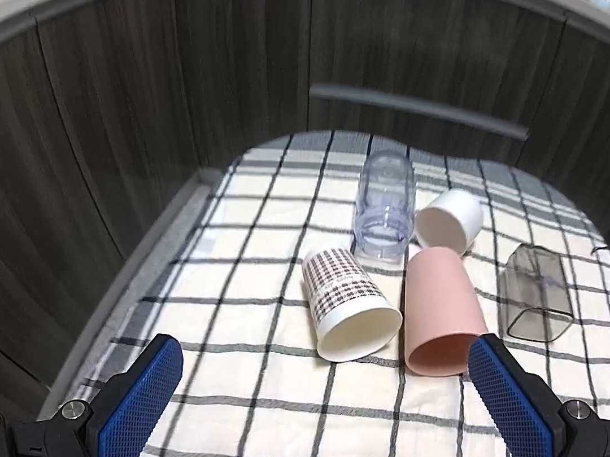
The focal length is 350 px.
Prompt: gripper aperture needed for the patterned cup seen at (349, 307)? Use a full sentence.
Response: Edge to edge, the patterned cup seen at (349, 307) spans 0.062 meters.

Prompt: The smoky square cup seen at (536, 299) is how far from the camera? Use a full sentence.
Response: The smoky square cup seen at (536, 299) sits 0.292 meters from the camera.

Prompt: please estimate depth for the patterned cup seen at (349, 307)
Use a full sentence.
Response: The photo places the patterned cup seen at (349, 307) at a depth of 0.262 meters.

